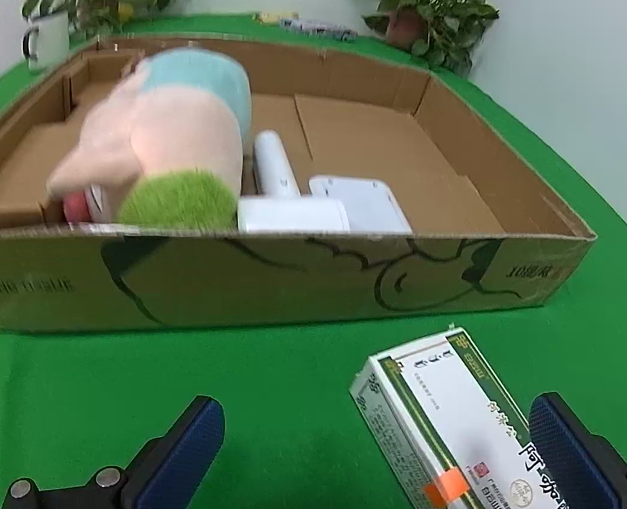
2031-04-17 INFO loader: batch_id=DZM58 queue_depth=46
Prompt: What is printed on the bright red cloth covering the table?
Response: The cloth covering the table is green, not red, and it looks plain.

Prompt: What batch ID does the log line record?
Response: DZM58

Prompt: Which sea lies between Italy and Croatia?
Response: The Adriatic Sea

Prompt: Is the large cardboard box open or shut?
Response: Open at the top

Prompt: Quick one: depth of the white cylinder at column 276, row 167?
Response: 26.1 centimetres

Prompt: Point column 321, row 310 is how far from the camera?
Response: 21.1 centimetres

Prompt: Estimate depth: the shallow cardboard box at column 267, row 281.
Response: 18.1 centimetres

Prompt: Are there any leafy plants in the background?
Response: Yes, there are green leafy plants at the back of the table.

